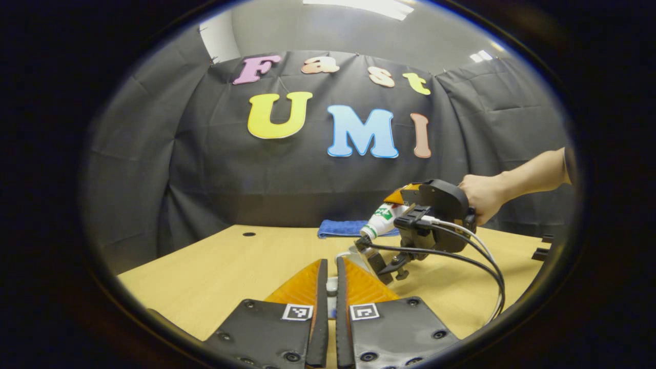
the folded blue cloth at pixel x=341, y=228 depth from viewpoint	27.4 inches
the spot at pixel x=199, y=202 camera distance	27.6 inches
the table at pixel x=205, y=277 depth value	10.2 inches
